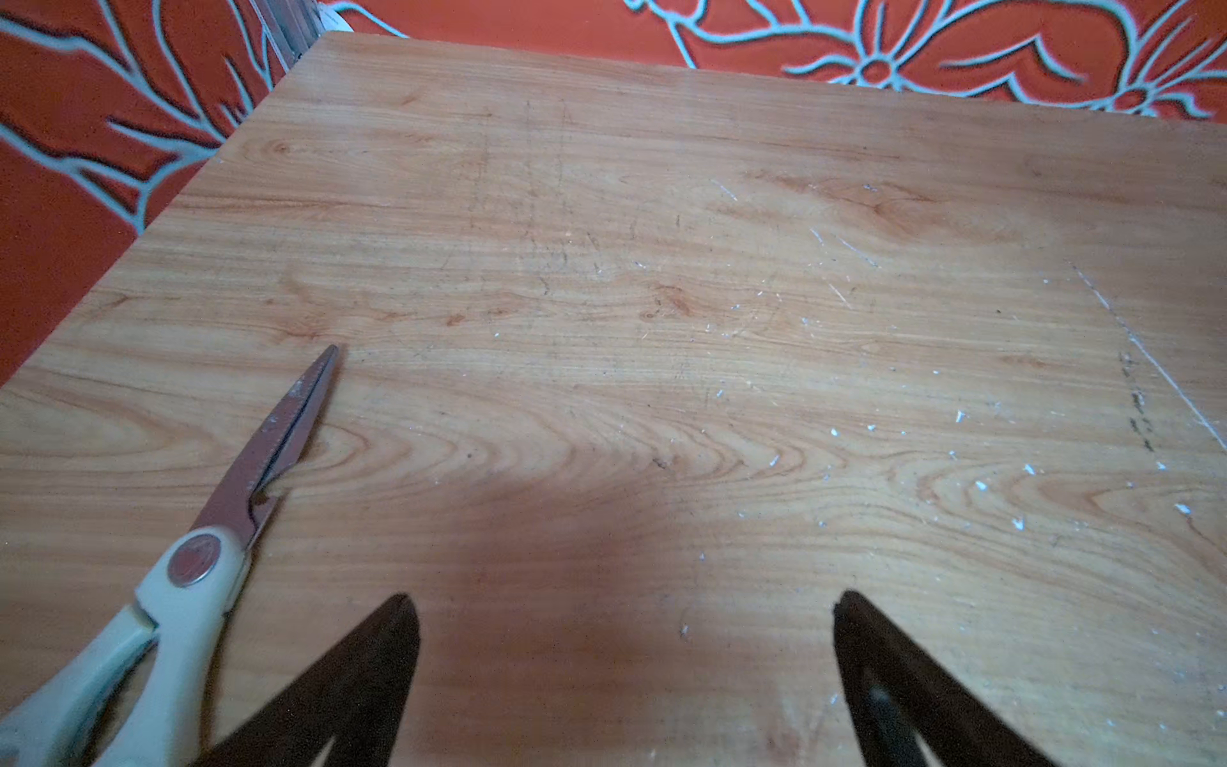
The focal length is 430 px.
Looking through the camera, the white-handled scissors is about 13.7 cm away.
